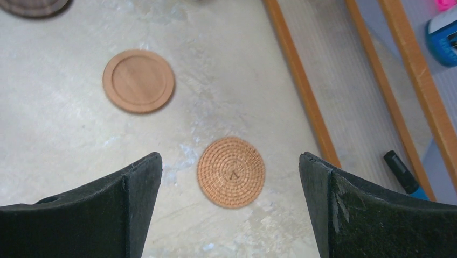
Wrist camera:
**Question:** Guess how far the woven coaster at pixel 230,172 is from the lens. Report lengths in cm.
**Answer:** That's 32.8 cm.

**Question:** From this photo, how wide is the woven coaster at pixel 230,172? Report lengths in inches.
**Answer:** Around 3.9 in, I'd say.

